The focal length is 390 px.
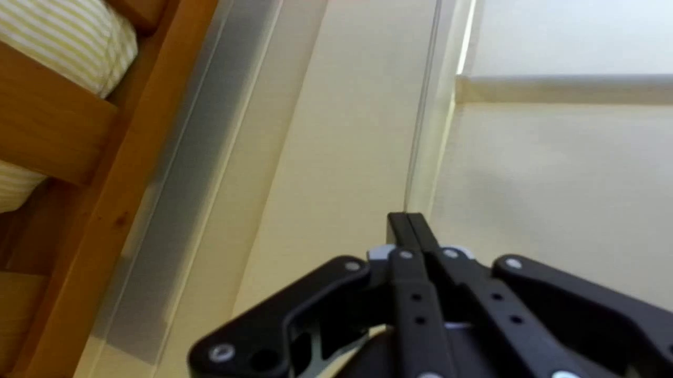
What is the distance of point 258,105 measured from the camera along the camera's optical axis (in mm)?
441

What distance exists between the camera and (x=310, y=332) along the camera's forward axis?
0.335ft

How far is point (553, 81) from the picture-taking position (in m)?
0.305

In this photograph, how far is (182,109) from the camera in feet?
1.628

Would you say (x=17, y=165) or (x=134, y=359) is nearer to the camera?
(x=17, y=165)

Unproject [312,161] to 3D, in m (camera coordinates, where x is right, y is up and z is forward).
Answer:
(-0.026, 0.029, 0.375)

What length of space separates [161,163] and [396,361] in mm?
472

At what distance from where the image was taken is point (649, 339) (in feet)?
0.295

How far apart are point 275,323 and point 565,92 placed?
0.303m

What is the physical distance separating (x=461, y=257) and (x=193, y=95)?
0.457 m

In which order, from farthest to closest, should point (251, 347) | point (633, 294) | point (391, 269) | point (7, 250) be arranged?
point (7, 250), point (633, 294), point (391, 269), point (251, 347)

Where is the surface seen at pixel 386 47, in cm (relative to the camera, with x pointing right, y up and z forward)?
(4.7, 14.2, 38.1)

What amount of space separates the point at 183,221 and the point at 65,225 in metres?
0.134

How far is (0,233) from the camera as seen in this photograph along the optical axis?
12.64 inches

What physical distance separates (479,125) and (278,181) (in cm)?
19.2

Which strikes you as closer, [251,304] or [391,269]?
[391,269]

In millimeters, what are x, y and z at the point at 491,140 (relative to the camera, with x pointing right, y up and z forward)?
(125, 41, 315)

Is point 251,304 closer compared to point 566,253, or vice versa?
point 566,253

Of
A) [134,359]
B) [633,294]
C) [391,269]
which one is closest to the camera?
[391,269]

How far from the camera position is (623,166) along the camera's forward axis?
27.3cm

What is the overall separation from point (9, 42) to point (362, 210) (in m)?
0.281

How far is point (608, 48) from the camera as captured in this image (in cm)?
30.6

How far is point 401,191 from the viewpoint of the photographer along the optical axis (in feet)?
1.095
